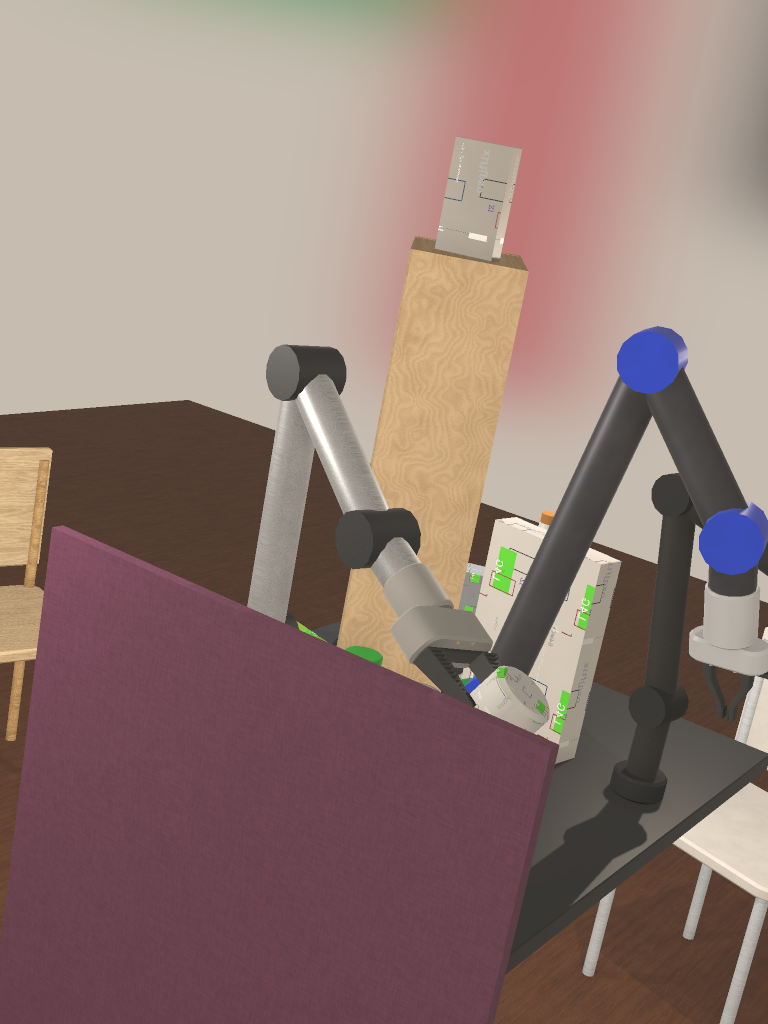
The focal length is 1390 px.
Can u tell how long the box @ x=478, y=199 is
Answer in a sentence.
The length of the box @ x=478, y=199 is about 0.17 m.

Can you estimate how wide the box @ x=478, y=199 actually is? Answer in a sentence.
The real width of the box @ x=478, y=199 is roughly 0.10 m.

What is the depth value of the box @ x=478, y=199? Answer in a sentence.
The camera depth at the box @ x=478, y=199 is 2.10 m.

